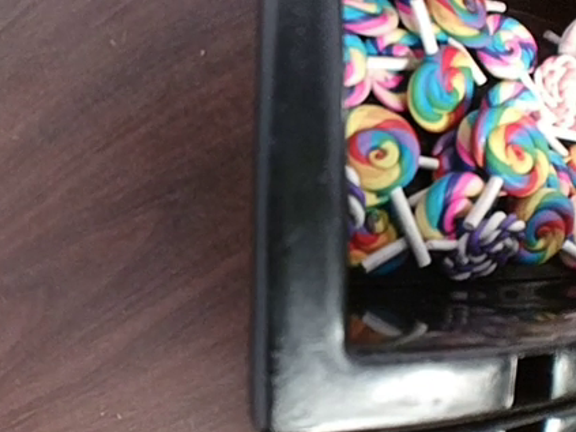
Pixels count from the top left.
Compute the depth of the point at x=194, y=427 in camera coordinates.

I'd estimate 19.9 cm.

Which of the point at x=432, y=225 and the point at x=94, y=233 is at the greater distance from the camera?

The point at x=94, y=233, it's more distant.

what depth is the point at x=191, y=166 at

It's roughly 19.3 cm from the lens.

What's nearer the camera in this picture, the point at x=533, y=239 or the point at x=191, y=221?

The point at x=533, y=239, it seems.

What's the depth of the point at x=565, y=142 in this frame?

Looks like 13.4 cm.

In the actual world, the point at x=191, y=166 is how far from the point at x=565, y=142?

Somewhere around 14.8 cm.

